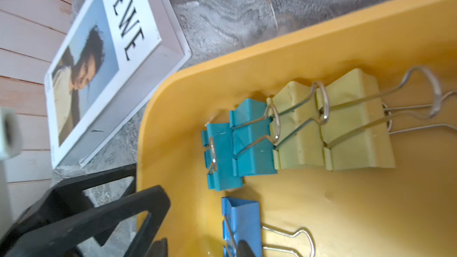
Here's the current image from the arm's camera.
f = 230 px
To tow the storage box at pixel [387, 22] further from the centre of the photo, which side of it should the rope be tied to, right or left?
Right.

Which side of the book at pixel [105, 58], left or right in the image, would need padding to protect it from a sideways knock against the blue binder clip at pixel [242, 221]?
Right.

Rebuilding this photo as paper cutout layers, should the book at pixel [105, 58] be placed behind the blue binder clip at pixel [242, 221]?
Yes.

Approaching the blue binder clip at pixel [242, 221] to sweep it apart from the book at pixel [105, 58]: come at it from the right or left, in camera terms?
Left.

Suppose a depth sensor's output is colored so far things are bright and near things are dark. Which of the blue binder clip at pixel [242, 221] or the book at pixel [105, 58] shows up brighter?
The book.

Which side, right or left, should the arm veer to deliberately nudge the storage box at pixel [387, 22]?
Right.

